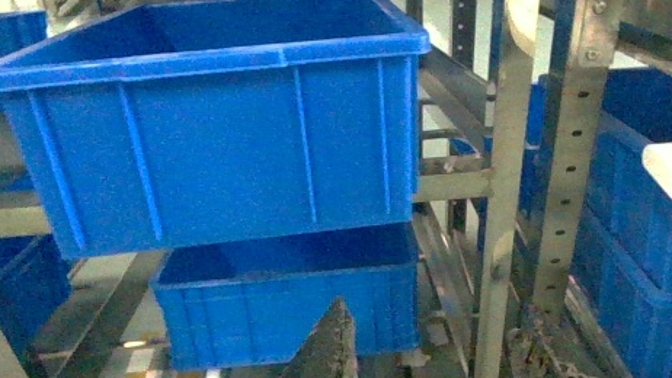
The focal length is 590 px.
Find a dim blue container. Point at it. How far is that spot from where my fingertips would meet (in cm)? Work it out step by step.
Where the fingertips would meet: at (435, 319), depth ≈ 10.1 cm
Dim blue container: at (184, 124), depth ≈ 46.7 cm
Forward = object depth − fingertip depth = 46.7 − 10.1 = 36.6 cm
Right of the fingertips ≈ -16.9 cm
Down from the fingertips ≈ -7.3 cm
Distance = √(forward² + right² + down²) = √(36.6² + (-16.9)² + (-7.3)²) = 41.0 cm
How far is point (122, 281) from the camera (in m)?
1.17
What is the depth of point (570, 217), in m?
0.77
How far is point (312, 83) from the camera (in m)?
0.47
